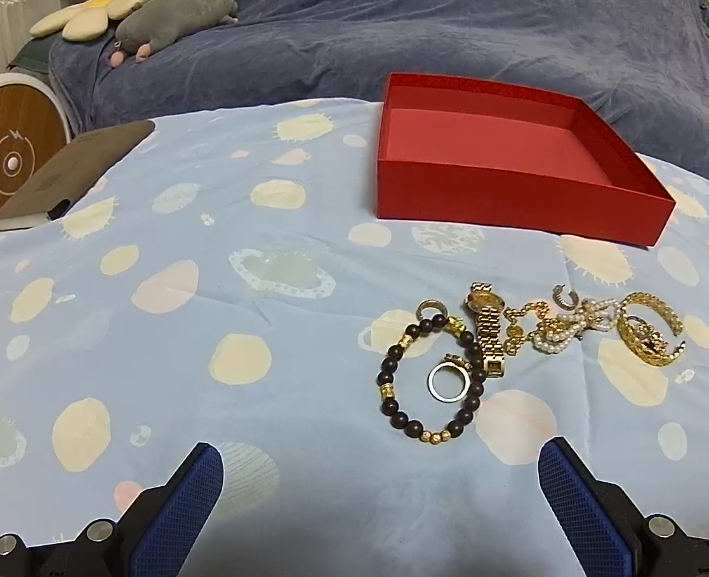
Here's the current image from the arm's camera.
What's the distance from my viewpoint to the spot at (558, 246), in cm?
26.7 cm.
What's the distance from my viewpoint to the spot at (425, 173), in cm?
25.6 cm.
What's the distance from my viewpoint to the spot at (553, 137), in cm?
40.3 cm.
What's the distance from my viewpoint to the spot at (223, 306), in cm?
22.9 cm.
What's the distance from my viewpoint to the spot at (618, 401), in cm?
17.5 cm.
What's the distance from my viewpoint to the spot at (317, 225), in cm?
28.1 cm.
